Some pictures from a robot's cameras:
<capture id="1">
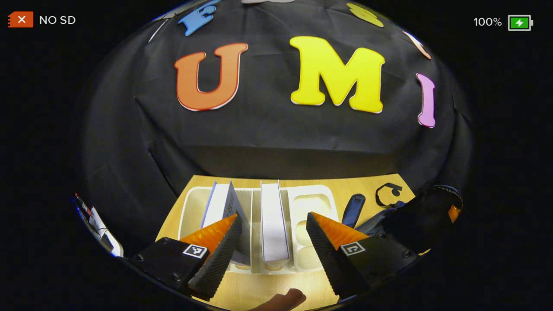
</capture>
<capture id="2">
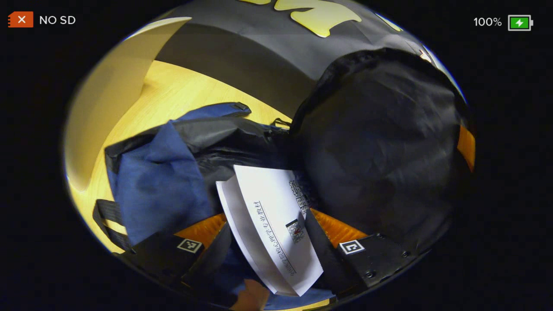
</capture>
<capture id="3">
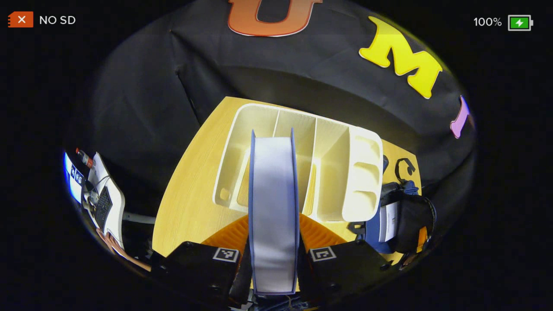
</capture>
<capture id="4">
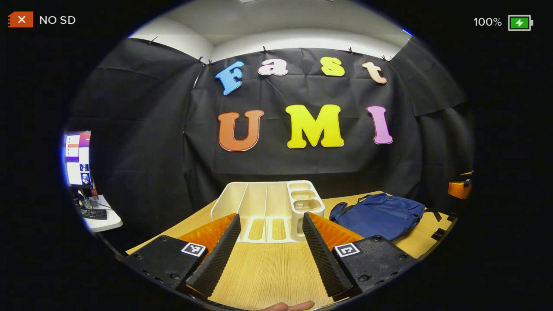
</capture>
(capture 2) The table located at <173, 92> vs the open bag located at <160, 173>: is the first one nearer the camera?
no

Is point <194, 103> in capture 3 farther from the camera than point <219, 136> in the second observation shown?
yes

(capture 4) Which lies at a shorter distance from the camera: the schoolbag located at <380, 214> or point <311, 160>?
the schoolbag located at <380, 214>

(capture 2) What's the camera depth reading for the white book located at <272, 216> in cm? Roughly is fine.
11 centimeters

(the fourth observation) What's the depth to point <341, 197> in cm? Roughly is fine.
78 centimeters

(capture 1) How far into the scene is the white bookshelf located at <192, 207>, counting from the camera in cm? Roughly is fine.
28 centimeters

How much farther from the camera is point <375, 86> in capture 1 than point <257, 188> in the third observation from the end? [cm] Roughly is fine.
22 centimeters

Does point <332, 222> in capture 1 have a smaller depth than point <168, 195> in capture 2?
no

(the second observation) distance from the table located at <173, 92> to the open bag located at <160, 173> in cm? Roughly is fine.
22 centimeters

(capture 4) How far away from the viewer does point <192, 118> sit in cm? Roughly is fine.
84 centimeters

